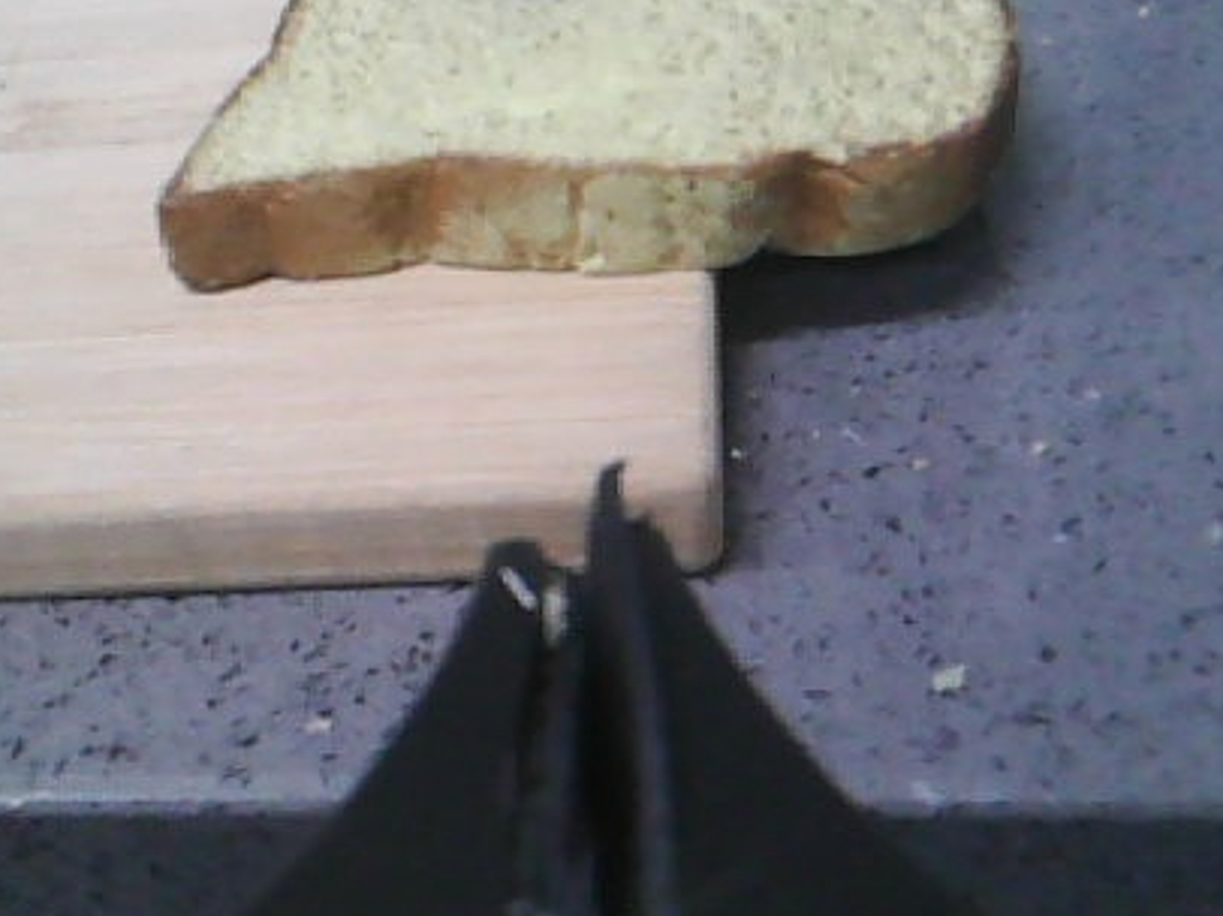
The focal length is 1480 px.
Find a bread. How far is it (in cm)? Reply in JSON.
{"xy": [697, 88], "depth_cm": 26.2}
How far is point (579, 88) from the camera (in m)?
0.267
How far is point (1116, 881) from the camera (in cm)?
17.2
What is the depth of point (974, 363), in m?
0.241
